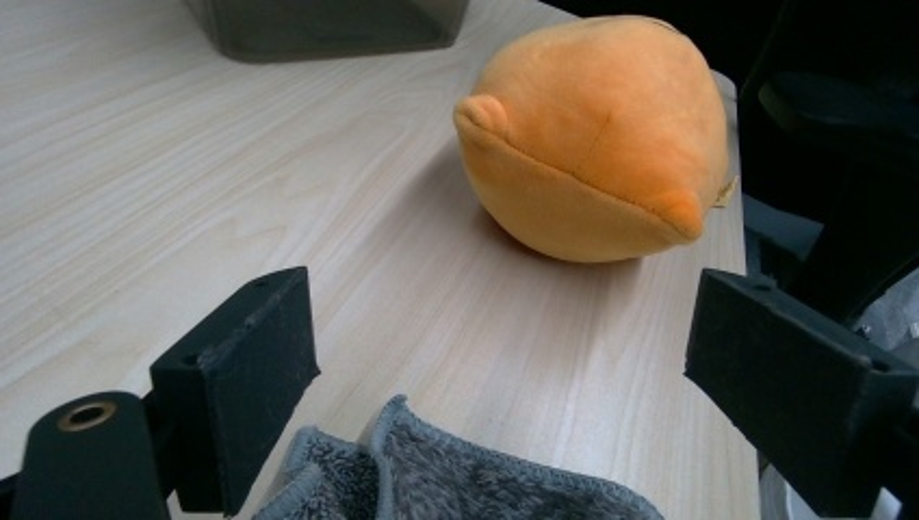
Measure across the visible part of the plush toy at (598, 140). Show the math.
Real span ≈ 12.0 cm
Endpoints: (465, 167), (724, 115)
Apparent span = sqrt((724 - 465)^2 + (167 - 115)^2) = 264 px
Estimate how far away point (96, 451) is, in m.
0.05
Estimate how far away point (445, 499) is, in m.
0.15
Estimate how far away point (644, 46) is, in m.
0.19
